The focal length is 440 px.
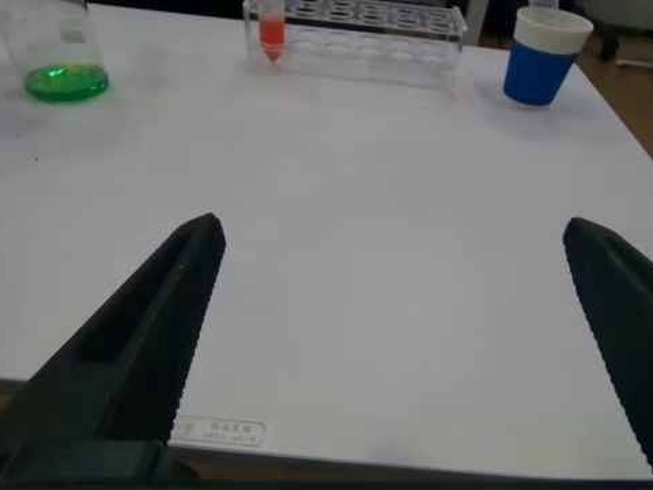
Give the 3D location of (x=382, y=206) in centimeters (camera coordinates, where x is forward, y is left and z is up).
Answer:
(35.1, -4.6, 3.1)

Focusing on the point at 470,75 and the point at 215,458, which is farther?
the point at 470,75

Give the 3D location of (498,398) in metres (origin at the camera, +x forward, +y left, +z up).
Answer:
(0.235, -0.095, -0.084)

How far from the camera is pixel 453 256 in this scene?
313mm

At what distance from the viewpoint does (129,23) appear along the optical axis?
1.974 ft

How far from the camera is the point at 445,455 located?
0.213 m

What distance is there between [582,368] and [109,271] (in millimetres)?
298

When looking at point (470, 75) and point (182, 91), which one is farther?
point (470, 75)

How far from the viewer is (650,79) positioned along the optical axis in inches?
94.20

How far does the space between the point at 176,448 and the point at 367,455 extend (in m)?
0.092

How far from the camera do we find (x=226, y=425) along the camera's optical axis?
0.222 m

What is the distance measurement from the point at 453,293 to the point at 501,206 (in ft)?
0.369

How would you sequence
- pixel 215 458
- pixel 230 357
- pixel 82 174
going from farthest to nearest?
pixel 82 174 > pixel 230 357 > pixel 215 458

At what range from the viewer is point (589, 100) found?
0.514 m

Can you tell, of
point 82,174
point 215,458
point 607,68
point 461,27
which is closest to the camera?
point 215,458

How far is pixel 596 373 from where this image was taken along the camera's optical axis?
0.809 ft

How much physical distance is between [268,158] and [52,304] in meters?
0.197

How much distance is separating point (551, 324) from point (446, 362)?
80mm

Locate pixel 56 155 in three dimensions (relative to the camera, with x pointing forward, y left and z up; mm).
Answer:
(381, 222, 73)

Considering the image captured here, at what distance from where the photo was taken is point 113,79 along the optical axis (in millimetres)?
485

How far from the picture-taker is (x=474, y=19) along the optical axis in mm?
1627

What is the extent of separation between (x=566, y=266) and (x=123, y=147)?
1.230ft

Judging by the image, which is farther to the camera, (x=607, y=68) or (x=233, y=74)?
(x=607, y=68)
